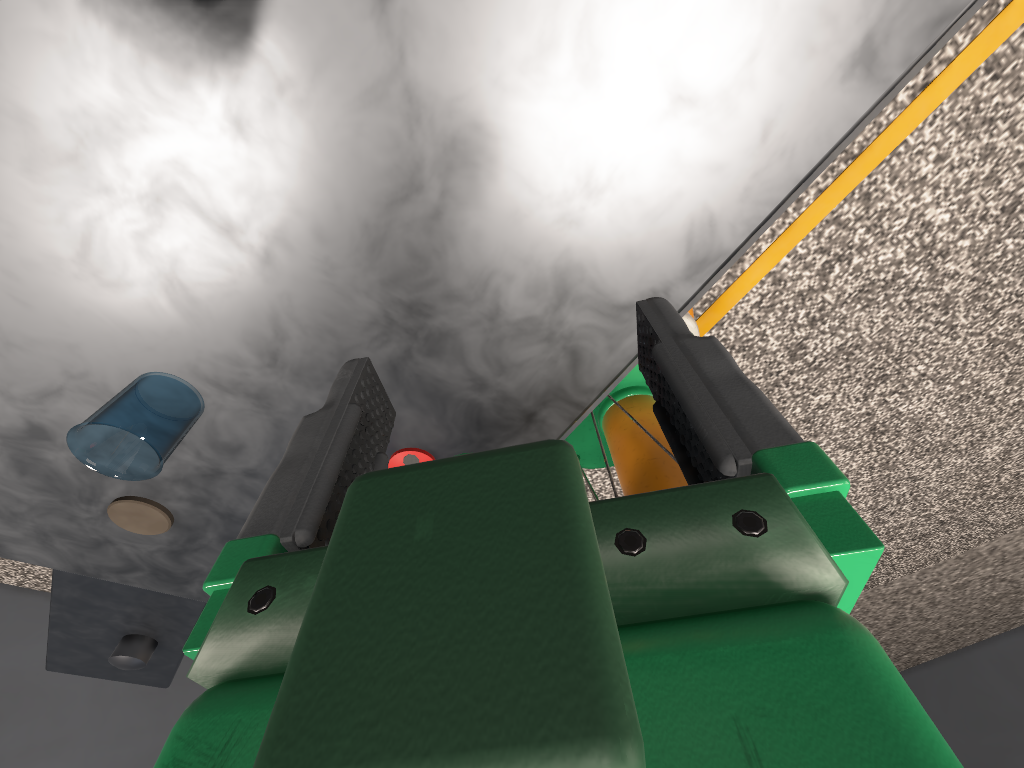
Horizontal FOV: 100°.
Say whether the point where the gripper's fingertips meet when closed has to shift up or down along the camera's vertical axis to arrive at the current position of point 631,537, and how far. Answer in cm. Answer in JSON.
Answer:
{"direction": "down", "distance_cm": 3.2}

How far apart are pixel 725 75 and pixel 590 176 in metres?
0.108

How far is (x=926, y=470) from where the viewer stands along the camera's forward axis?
1804 mm

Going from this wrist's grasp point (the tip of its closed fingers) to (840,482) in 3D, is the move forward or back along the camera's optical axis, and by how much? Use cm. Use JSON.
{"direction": "back", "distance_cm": 8.3}

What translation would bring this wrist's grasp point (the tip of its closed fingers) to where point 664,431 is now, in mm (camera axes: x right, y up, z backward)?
(48, -23, 30)

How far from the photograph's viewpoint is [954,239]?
1210 millimetres

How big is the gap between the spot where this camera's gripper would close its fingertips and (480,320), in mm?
250

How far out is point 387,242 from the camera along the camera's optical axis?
0.355 m

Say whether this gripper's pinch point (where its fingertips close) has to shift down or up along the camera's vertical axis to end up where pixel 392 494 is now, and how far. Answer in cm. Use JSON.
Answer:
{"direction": "down", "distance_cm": 2.2}

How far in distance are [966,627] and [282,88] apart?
4305 millimetres

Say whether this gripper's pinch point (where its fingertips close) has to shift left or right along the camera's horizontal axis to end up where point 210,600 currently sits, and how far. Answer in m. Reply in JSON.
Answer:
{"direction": "left", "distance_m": 0.058}

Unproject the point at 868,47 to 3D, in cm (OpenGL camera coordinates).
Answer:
(24.2, 22.9, -29.2)

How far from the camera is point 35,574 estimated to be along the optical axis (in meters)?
1.960

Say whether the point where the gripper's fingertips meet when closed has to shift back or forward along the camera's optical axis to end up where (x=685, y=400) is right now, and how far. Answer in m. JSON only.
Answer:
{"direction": "back", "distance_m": 0.054}

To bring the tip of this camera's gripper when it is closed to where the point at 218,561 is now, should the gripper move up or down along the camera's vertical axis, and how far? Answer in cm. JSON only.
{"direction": "down", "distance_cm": 4.6}

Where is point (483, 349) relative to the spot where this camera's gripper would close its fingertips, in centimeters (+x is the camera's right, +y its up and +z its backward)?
(-2.6, 2.5, -26.2)

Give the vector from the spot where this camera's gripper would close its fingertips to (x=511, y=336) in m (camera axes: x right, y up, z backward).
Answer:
(0.001, 0.037, -0.255)

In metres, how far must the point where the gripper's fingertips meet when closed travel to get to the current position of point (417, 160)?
0.237

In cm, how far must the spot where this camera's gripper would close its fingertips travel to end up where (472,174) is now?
22.9

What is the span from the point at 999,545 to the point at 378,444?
10.954ft
